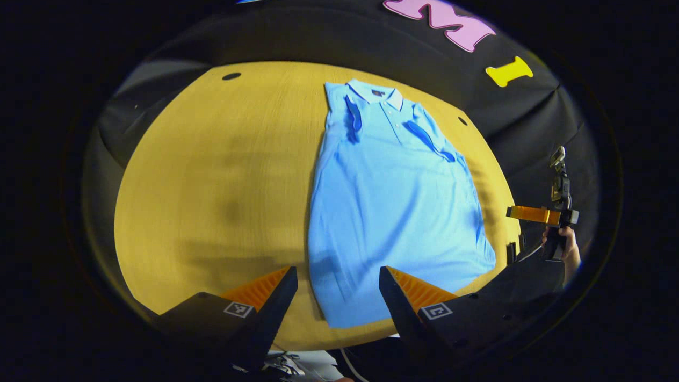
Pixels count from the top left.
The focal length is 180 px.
**Question:** Estimate the camera's range to the light blue polo shirt near (395, 211). A rough figure will do. Don't use digits.
**Answer:** twenty-four centimetres

**Question:** The spot at (354, 213) closer than the spot at (373, 91)?
**Answer:** yes

**Question:** How far is it from the light blue polo shirt near (395, 211) over to the spot at (478, 250)? A rough figure will do. Don't use digits.
**Answer:** twenty-four centimetres

